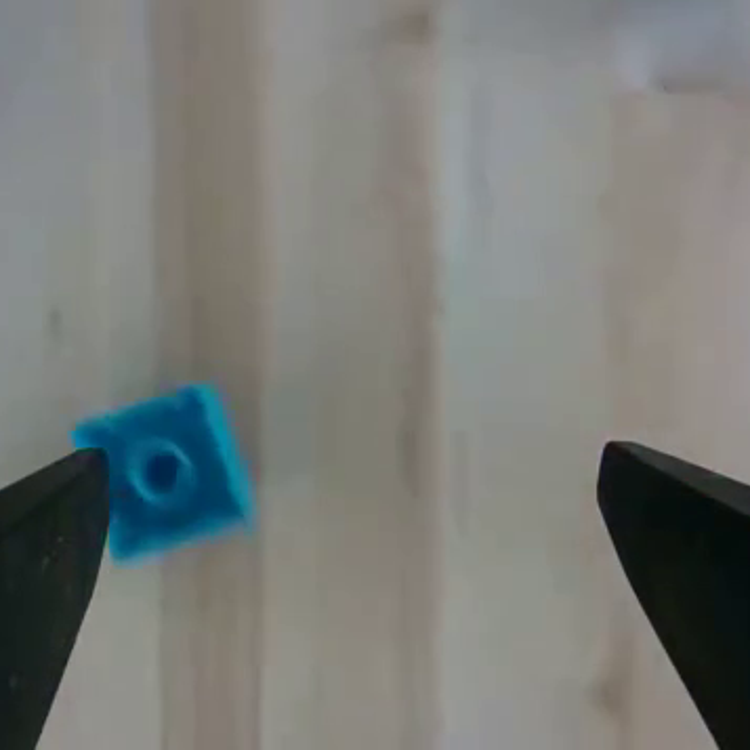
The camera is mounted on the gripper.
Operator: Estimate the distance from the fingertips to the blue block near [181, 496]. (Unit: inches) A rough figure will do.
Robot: Roughly 2 inches
